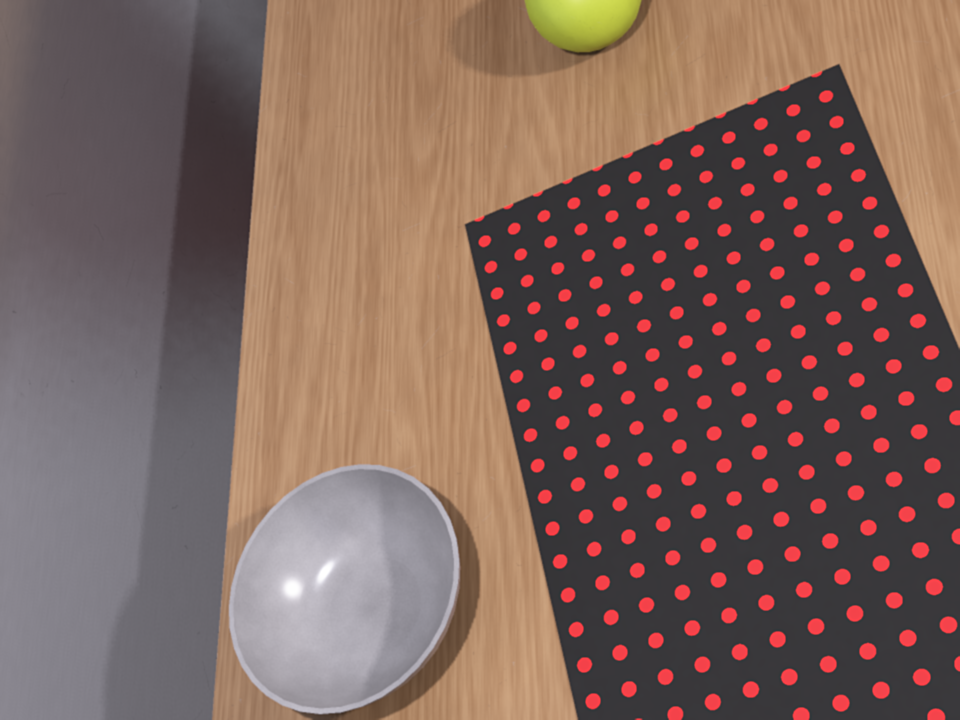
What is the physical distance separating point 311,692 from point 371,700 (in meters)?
0.057

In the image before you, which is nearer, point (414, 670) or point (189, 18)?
point (414, 670)

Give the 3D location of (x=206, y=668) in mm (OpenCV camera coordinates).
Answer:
(-208, 234, 1187)

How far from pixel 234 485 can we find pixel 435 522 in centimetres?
17.2

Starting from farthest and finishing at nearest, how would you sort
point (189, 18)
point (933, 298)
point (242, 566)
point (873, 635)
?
point (189, 18) → point (242, 566) → point (933, 298) → point (873, 635)

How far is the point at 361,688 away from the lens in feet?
2.930

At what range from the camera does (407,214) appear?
1.056 metres

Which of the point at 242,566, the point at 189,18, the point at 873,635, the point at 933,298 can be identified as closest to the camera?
the point at 873,635

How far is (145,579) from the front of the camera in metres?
1.136

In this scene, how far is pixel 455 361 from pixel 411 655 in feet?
0.630

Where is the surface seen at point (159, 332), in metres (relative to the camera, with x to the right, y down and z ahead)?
(-0.250, -0.021, 1.219)

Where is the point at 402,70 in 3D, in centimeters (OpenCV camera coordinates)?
(-5.5, -20.7, 111.7)

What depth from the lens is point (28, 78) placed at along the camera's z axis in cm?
112.3

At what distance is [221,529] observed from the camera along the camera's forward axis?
1246 millimetres

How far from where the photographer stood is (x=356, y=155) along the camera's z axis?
1.099m

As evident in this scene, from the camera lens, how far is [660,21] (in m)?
1.040

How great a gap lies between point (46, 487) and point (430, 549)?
11.60 inches

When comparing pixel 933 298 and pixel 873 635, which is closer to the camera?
pixel 873 635

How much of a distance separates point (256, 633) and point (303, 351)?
0.679 feet

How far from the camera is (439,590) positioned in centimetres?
90.8

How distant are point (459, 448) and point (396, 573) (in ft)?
0.282

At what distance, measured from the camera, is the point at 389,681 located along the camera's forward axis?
886 mm
